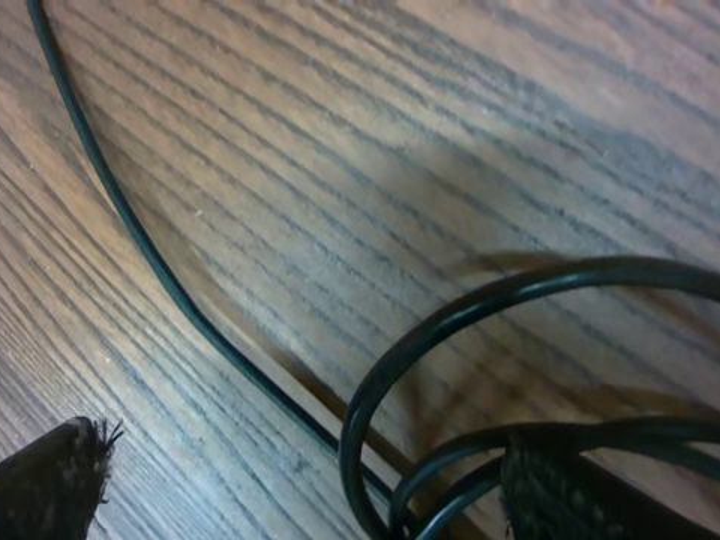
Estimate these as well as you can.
> How far is point <290, 369> from where the picture was taken (centimetres)? Roughly is fine.
14
> I need the actual distance from point <411, 236> to point <116, 444>, not the on-screen one. Answer in centimetres. Roughly is fine.
9
> Find the depth of point <326, 330>. Answer in centimetres. Roughly is fine.
14
> Could you estimate how far point <302, 485> is from the camera (centimetres)? Roughly is fine.
14
